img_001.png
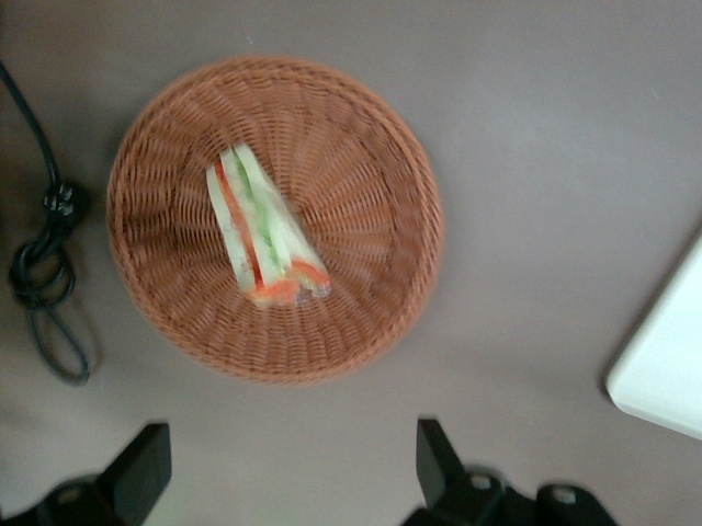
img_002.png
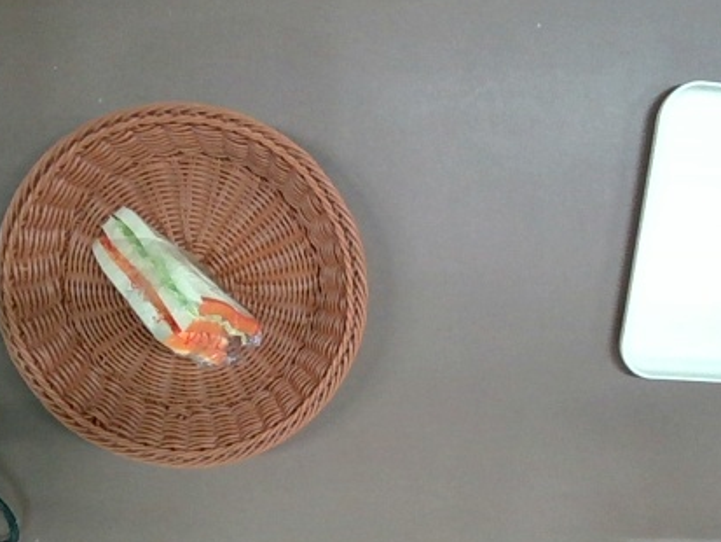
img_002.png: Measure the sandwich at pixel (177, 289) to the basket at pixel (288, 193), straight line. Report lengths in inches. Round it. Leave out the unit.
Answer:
5
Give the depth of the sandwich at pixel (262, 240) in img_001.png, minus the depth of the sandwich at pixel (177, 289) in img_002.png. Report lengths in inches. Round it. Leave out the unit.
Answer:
-6
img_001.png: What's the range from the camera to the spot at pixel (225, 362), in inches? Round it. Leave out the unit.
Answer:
16
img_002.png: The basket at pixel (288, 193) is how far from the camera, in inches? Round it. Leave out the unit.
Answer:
22
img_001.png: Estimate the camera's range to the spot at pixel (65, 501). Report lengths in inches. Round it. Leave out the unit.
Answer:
4
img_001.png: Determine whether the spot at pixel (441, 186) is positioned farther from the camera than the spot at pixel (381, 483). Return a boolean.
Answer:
false
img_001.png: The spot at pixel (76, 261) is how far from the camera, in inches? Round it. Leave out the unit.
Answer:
17
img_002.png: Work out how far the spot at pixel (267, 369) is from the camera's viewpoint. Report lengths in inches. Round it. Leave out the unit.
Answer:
23
